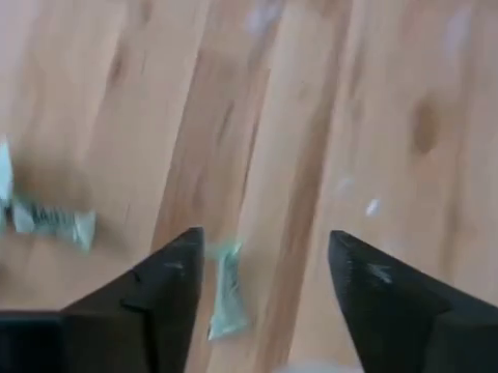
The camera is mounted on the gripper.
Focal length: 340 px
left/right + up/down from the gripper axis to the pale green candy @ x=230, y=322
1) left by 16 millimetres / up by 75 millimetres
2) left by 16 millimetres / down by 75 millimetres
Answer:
2)
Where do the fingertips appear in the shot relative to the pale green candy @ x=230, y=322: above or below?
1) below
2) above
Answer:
2)
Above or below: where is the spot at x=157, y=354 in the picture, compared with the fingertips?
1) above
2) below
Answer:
2)
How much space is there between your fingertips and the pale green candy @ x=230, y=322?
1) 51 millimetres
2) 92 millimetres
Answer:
2)
